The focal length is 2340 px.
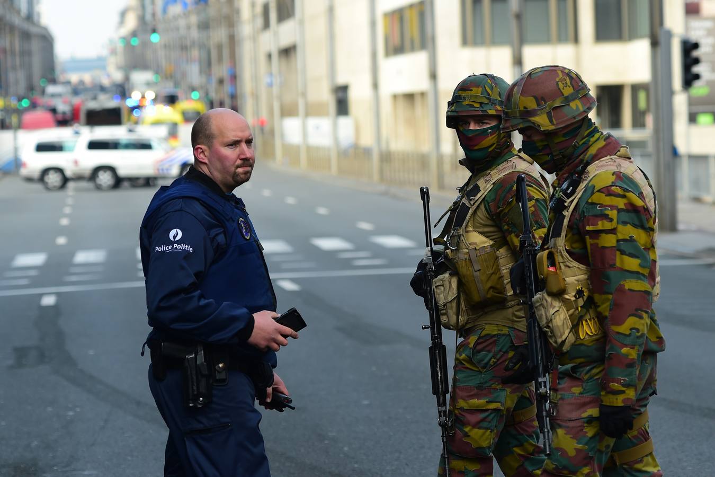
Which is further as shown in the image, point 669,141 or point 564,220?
point 669,141

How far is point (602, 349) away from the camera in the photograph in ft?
27.0

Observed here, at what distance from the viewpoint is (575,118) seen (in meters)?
8.27

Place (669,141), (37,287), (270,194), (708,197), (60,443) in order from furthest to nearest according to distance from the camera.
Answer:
(270,194) → (708,197) → (669,141) → (37,287) → (60,443)

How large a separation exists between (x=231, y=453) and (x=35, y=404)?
9.28 m

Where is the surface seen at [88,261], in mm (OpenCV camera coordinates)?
(-4364, 365, 37937)

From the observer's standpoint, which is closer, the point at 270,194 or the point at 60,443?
the point at 60,443

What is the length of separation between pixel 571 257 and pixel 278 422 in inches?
314

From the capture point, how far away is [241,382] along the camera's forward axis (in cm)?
849

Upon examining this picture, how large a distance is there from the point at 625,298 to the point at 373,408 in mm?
8691

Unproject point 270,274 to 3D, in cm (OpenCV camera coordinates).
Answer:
(-119, 49, 3212)

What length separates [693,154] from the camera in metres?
52.4

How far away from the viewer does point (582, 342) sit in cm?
822

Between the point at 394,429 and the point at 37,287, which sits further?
the point at 37,287

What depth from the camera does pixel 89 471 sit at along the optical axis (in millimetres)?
13664

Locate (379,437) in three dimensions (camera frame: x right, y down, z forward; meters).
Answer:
(0.14, 1.26, 14.86)

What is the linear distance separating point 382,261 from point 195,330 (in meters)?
27.0

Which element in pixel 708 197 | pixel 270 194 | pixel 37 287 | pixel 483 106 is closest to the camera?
pixel 483 106

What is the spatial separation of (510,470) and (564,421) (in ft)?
5.96

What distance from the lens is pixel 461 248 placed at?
9.50 meters

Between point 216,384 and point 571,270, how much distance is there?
4.34 ft

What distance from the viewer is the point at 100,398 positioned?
17.6 m

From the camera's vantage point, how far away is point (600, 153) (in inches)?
326
